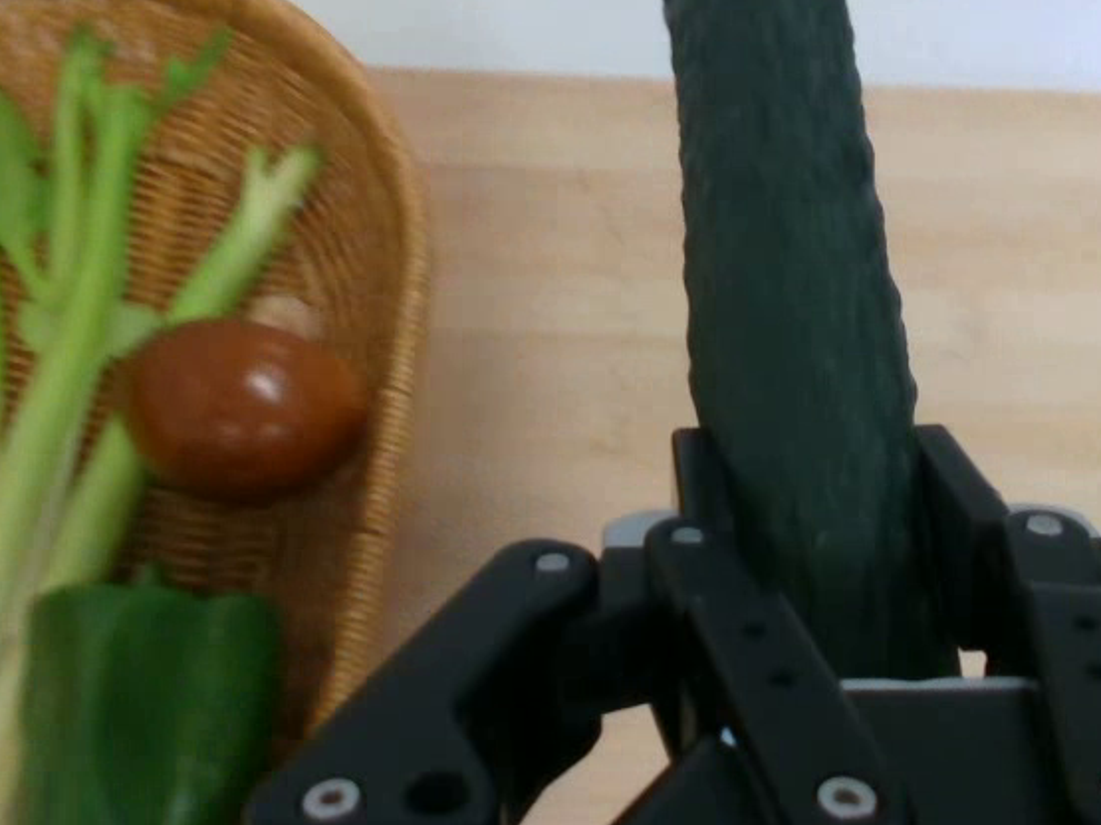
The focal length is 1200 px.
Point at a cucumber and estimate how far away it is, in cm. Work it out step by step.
Location: (804, 387)
Edges: (688, 295), (886, 265)
Apparent span = √((886 − 688)² + (295 − 265)²) = 200 px
Physical span ≈ 3.1 cm
Depth = focal length × physical span ÷ apparent span = 1200 × 3.1 ÷ 200 = 18.6 cm
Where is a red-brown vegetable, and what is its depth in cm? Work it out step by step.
Location: (244, 409)
Edges: (122, 410), (366, 410)
Apparent span = 366 − 122 = 244 px
Physical span ≈ 7.5 cm
Depth = focal length × physical span ÷ apparent span = 1200 × 7.5 ÷ 244 = 36.9 cm
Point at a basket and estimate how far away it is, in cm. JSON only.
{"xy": [310, 552], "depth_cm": 41.2}
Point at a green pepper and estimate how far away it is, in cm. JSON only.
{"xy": [151, 677], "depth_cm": 33.8}
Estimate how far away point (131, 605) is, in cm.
34.8
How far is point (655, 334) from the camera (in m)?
0.458
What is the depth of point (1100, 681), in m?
0.109
